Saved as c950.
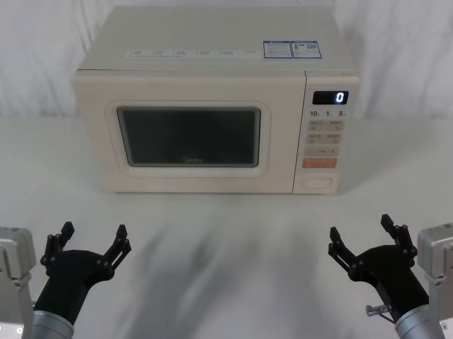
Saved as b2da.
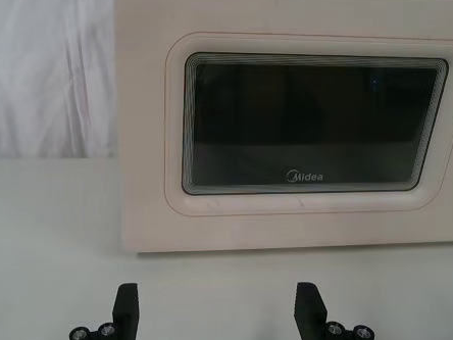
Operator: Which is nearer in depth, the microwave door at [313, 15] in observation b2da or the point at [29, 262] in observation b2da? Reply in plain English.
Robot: From the camera's viewpoint, the closer of the microwave door at [313, 15] in observation b2da and the point at [29, 262] in observation b2da is the microwave door at [313, 15] in observation b2da.
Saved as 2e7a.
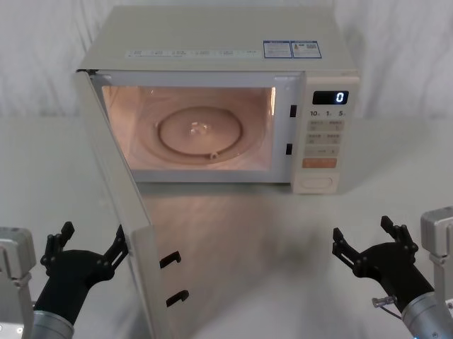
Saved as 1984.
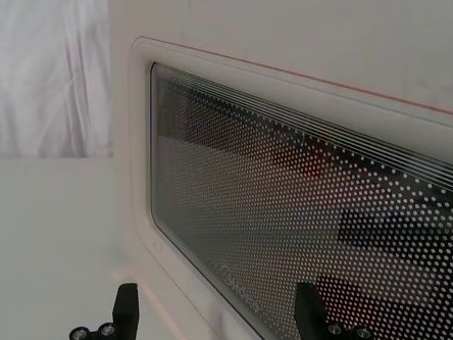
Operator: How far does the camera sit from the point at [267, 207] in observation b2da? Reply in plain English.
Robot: The camera depth at the point at [267, 207] in observation b2da is 37.9 cm.
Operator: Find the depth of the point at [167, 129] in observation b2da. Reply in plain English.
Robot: The camera's distance to the point at [167, 129] in observation b2da comes out to 32.8 cm.
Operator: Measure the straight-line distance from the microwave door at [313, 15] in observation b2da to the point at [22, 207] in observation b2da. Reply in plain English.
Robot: The estimated distance from the point at [22, 207] in observation b2da to the microwave door at [313, 15] in observation b2da is 39.0 cm.
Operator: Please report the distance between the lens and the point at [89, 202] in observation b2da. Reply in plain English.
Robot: The depth of the point at [89, 202] in observation b2da is 49.5 cm.
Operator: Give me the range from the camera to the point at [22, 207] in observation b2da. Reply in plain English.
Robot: The point at [22, 207] in observation b2da lies at roughly 47.3 cm from the camera.
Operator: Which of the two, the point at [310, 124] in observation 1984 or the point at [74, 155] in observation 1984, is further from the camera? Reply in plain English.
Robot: Given the point at [310, 124] in observation 1984 and the point at [74, 155] in observation 1984, the farther one from the lens is the point at [74, 155] in observation 1984.
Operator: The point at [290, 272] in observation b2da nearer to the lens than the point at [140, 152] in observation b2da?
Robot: No
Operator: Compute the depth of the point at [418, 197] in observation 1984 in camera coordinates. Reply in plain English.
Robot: The point at [418, 197] in observation 1984 has a depth from the camera of 14.0 cm.
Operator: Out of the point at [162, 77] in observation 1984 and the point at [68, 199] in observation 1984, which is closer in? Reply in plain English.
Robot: Looking at the point at [162, 77] in observation 1984 and the point at [68, 199] in observation 1984, the camera sits closer to the point at [162, 77] in observation 1984.
